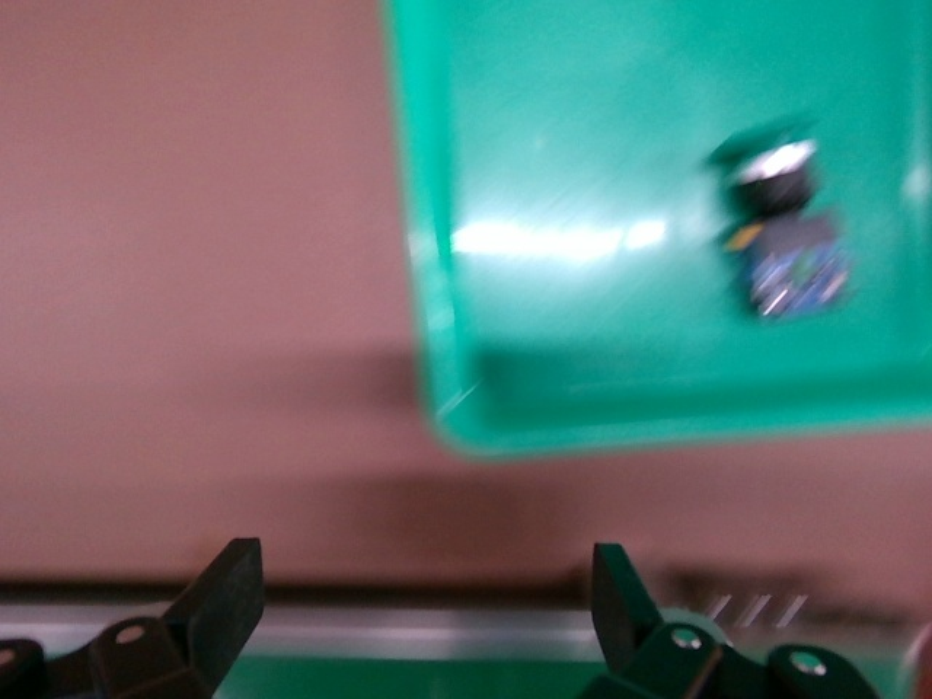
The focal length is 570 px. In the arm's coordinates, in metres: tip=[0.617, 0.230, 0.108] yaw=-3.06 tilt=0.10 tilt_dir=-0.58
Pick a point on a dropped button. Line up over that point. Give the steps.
Dropped button: pixel (781, 242)
Spot straight below the gripper: (463, 461)
Offset right in the picture: about 0.135 m
Offset up in the picture: about 0.099 m
Picture right, in the arm's axes = (cos(yaw), sin(yaw)) = (cos(-3.06), sin(-3.06)) = (-0.997, -0.082)
Picture up, in the arm's axes = (-sin(yaw), cos(yaw)) = (0.082, -0.997)
Move = offset right * picture right + offset up * picture up = 0.135 * (-0.997, -0.082) + 0.099 * (0.082, -0.997) = (-0.126, -0.110) m
Target = tip + move = (0.617, 0.230) + (-0.126, -0.110) = (0.491, 0.120) m
Distance to move = sqrt((-0.126)^2 + (-0.110)^2) = 0.167 m
Lined up to begin with (within 0.02 m)? 0.167 >= 0.02, so no
